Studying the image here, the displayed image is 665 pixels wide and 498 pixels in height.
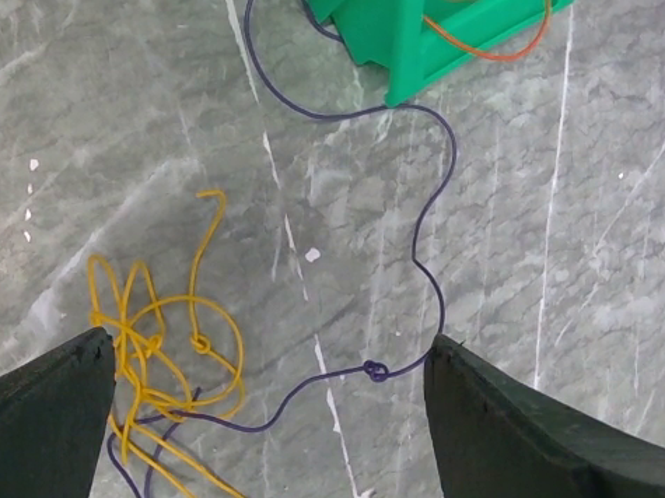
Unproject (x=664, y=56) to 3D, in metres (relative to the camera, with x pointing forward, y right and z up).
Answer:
(0.387, 0.203, 0.118)

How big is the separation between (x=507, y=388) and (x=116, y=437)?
198 mm

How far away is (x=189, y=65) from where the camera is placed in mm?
269

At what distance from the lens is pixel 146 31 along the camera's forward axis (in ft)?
0.86

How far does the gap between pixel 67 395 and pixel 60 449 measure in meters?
0.01

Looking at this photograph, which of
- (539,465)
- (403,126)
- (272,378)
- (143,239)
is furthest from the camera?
(403,126)

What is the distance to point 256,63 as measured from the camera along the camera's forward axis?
28.0cm

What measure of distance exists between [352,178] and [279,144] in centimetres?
4.0

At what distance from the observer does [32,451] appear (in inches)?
3.81

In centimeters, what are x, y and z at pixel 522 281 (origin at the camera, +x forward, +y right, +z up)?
(33.9, 10.4, -1.8)

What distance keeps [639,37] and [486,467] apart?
14.15 inches

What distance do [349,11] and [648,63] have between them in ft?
0.70

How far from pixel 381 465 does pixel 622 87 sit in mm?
262

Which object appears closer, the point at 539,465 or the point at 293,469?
the point at 539,465

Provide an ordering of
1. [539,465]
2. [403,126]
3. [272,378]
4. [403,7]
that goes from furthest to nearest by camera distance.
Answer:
1. [403,126]
2. [272,378]
3. [403,7]
4. [539,465]

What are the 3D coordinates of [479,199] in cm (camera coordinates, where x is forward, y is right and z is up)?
(32.9, 7.8, 2.6)

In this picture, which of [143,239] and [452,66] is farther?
[452,66]

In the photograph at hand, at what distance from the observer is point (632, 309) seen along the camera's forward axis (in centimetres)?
37.1

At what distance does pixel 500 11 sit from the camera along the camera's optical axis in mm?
275

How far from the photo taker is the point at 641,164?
0.38 meters

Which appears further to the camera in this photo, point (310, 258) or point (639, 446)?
point (310, 258)

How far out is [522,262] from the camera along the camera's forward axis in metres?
0.34

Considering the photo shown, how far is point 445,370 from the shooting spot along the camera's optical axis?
0.423 feet
